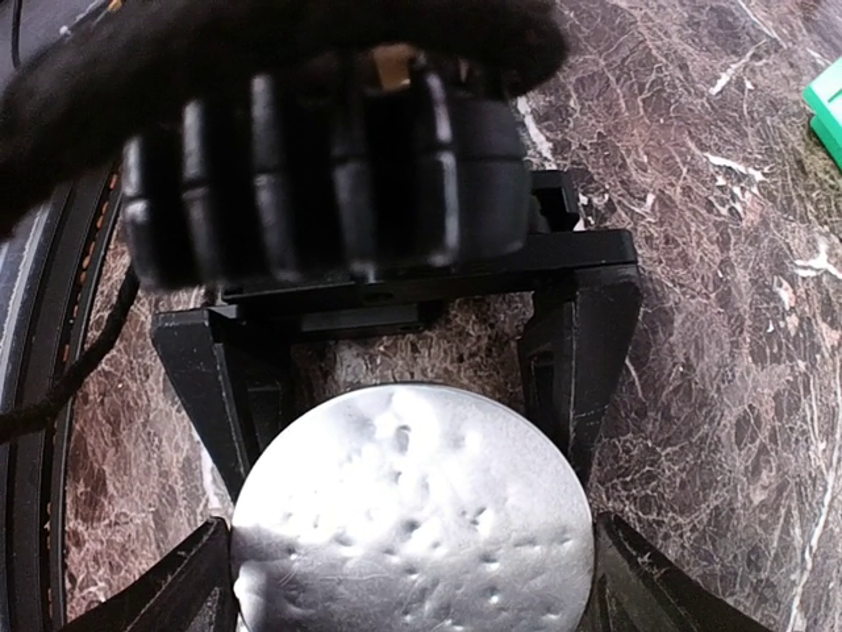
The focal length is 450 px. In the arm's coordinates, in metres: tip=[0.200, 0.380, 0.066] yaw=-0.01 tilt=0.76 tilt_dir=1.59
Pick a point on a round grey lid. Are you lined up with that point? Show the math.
Round grey lid: pixel (413, 507)
Spot straight below the gripper: (410, 545)
Error right in the picture ≈ 0.001 m
Error up in the picture ≈ 0.010 m
Picture right, in the arm's axes = (cos(yaw), sin(yaw)) = (cos(-0.01), sin(-0.01)) = (1.000, -0.010)
Picture up, in the arm's axes = (-sin(yaw), cos(yaw)) = (0.010, 1.000)
Move = error right * picture right + error up * picture up = 0.001 * (1.000, -0.010) + 0.010 * (0.010, 1.000) = (0.001, 0.010) m
Goal = tip + move = (0.200, 0.380) + (0.001, 0.010) = (0.201, 0.390) m
Distance to move = sqrt(0.001^2 + 0.010^2) = 0.010 m
Lined up (within 0.02 m)? 0.010 < 0.02, so yes
